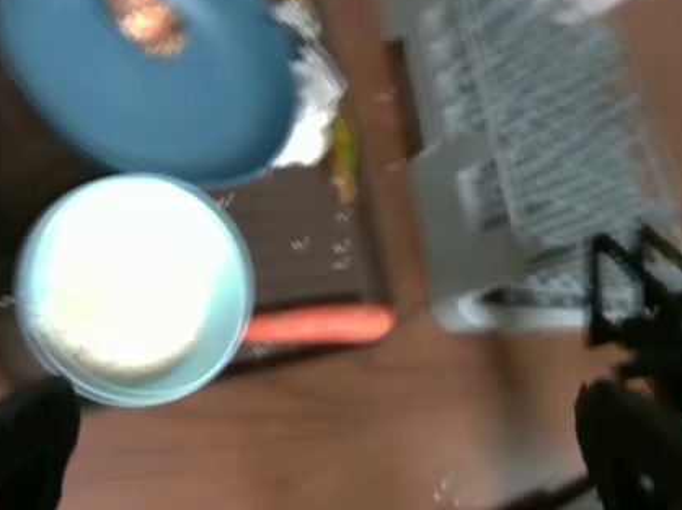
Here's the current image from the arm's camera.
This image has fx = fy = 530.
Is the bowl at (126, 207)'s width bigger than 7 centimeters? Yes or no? Yes.
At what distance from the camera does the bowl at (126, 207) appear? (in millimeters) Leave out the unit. 297
